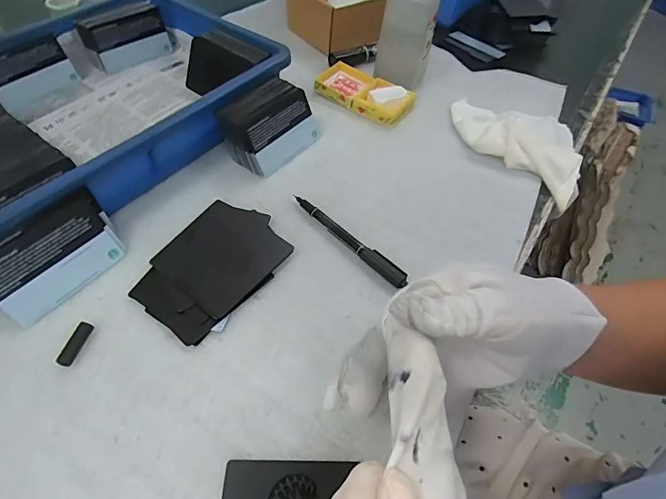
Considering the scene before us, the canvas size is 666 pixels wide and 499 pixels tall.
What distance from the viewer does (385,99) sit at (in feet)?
1.499

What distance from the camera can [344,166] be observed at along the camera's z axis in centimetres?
42.3

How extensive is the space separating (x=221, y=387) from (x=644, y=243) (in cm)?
164.0

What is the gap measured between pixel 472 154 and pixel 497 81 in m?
0.167

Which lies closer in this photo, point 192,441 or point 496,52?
point 192,441

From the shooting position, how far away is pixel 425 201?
1.339ft

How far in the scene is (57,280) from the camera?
30.7 centimetres

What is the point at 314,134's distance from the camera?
43.6 centimetres

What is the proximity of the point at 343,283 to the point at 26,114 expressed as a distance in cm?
39.4

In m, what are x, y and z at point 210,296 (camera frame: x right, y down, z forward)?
(-0.093, 0.036, 0.313)

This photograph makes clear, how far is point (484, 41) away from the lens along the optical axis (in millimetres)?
598

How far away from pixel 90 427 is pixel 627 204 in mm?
1806

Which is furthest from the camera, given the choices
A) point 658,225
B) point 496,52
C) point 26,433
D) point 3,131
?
point 658,225

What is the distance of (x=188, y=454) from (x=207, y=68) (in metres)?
0.395

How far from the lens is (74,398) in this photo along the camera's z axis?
272 millimetres

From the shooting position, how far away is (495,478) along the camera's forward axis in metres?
0.375

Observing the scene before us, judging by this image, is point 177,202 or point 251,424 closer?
point 251,424

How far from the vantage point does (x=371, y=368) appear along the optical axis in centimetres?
20.6

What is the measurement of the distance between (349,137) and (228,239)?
0.617 feet

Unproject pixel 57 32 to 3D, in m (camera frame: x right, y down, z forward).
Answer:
(-0.301, -0.237, 0.446)

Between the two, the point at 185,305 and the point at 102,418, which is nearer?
the point at 102,418

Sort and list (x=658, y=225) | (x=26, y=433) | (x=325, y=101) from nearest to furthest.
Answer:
(x=26, y=433) < (x=325, y=101) < (x=658, y=225)

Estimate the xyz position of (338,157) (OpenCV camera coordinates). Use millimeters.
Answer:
(6, -96, 430)
